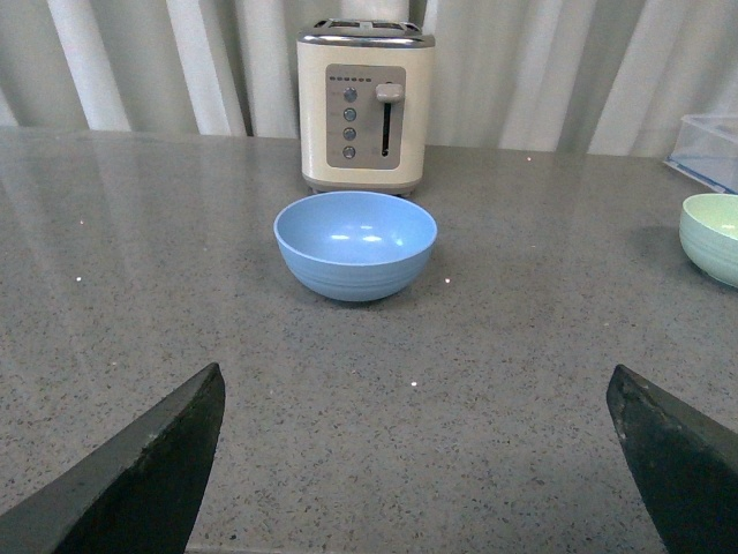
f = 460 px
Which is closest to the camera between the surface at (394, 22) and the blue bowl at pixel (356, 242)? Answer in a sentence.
The blue bowl at pixel (356, 242) is closer to the camera.
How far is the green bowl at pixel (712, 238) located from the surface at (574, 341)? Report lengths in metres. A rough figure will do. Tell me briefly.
Roughly 0.17 m in a straight line.
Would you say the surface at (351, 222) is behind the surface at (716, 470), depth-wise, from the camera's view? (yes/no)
Yes.
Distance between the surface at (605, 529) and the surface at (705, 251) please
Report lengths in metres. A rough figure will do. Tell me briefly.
Just about 0.31 m.
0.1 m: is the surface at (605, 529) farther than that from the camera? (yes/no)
Yes.
